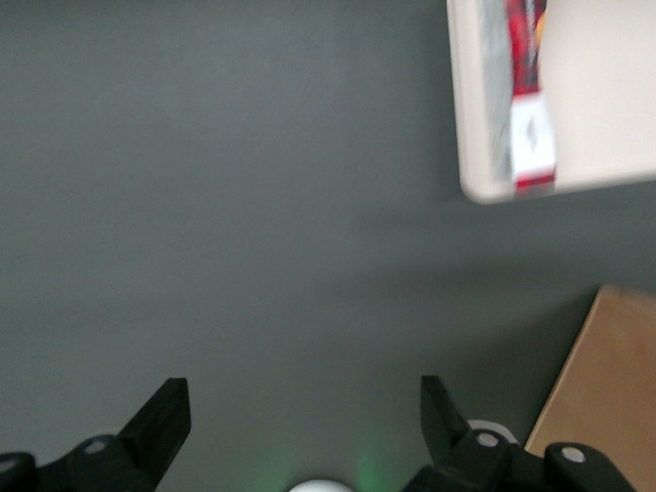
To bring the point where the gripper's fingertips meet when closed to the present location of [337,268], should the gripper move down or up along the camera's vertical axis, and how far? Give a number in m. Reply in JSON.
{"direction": "up", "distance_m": 0.030}

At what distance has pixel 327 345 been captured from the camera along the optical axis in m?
0.585

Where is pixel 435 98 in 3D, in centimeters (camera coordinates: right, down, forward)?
(12.4, -18.1, 47.1)

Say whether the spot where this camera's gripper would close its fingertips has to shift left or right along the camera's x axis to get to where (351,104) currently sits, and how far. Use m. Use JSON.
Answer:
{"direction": "right", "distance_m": 0.037}

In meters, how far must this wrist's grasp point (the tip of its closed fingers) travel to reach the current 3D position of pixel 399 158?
0.385

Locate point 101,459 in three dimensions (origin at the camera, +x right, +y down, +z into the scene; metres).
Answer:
(-0.057, 0.052, 0.098)

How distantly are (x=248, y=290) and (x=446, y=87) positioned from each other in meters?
0.369

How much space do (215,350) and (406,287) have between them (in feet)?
0.986

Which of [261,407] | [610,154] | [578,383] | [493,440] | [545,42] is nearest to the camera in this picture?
[493,440]

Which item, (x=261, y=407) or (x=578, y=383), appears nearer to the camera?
(x=578, y=383)

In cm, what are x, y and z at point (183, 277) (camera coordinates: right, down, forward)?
(-21.0, 3.7, 56.7)

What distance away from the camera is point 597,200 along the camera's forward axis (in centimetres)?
49.5

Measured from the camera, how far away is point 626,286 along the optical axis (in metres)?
0.528

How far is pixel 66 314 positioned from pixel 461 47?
0.659 m

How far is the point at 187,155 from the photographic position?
51.2 cm

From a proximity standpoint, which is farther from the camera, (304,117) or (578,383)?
(578,383)

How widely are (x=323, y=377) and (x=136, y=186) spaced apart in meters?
0.381

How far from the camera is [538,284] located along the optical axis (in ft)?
1.754

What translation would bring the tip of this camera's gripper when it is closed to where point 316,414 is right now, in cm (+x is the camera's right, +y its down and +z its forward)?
(-1.1, 20.5, 46.2)

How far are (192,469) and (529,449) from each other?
0.553m

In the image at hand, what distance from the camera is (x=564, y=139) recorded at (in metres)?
0.474

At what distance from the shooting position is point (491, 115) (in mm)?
470

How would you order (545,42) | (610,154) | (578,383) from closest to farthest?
(545,42), (610,154), (578,383)

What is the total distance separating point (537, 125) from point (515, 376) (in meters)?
0.354

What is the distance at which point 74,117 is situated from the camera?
0.507m

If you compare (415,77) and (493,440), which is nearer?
(493,440)

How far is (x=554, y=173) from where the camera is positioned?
0.472m
